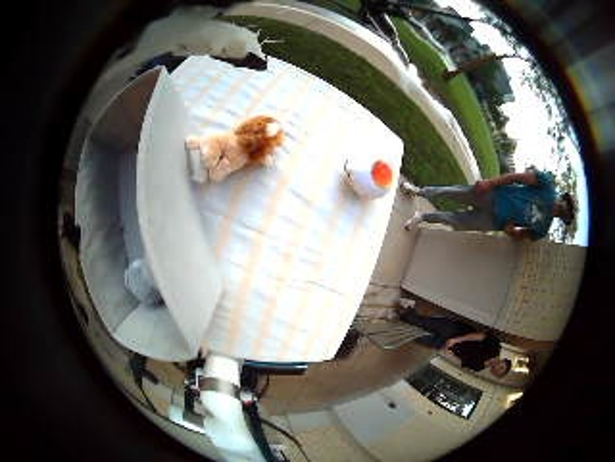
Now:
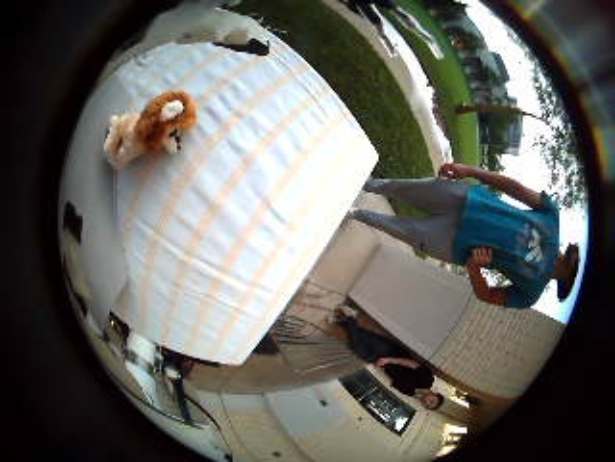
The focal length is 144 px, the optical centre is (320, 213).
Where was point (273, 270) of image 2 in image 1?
[359, 246]
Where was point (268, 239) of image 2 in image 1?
[351, 220]
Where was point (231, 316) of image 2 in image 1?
[329, 301]
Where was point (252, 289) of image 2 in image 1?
[345, 267]
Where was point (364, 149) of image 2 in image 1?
[392, 140]
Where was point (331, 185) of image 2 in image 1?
hidden
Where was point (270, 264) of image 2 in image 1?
[355, 241]
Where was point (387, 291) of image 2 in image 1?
[438, 272]
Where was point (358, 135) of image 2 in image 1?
[385, 131]
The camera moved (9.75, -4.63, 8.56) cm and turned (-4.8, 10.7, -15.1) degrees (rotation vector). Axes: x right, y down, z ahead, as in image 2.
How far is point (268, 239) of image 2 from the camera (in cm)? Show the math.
In image 1: (351, 220)
Lens distortion: small
Corrected for the turn = (351, 220) rotated by (4.8, -10.7, 15.1) degrees = (323, 212)
Shift in x = 323 - 268 = 55 px
Pixels from centre = 323 - 320 = 3 px
Depth = (focal length · move right - pixels from centre · move ahead) / shift = (144 · 9.75 - 3 · 8.56) / 55 = (1404 - 25.68) / 55 = 1378.32 / 55 = 25.1 cm
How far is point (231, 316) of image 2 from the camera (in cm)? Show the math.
In image 1: (329, 301)
Lens distortion: too large to triangulate
Depth by eye ≈ 22.6 cm
